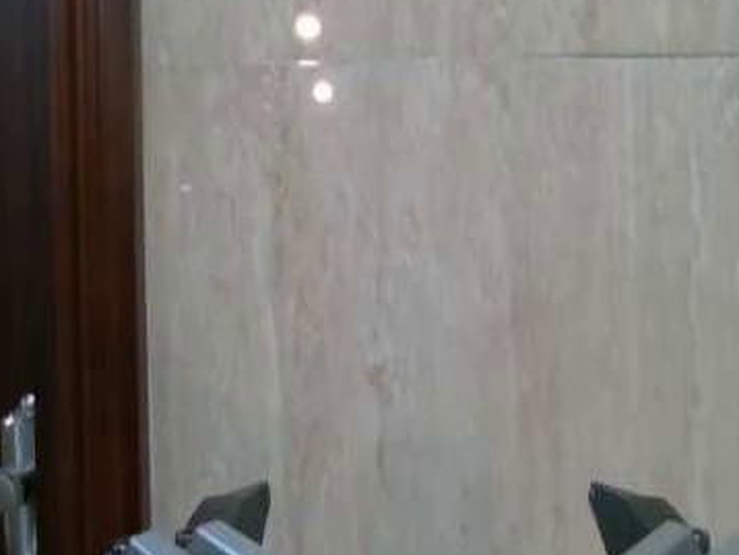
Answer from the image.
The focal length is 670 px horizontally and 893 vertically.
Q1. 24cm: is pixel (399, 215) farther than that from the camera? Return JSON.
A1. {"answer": true}

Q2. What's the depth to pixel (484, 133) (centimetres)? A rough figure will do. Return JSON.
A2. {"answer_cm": 46}

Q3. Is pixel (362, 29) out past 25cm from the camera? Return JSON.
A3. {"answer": true}

